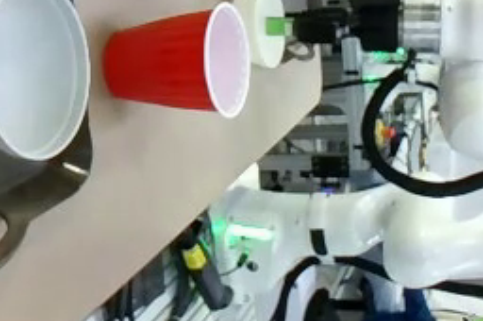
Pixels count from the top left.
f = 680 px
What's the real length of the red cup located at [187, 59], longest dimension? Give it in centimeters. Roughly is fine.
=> about 13 cm
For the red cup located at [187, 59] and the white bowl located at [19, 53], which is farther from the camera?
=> the red cup
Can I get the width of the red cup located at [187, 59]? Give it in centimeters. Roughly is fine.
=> about 8 cm
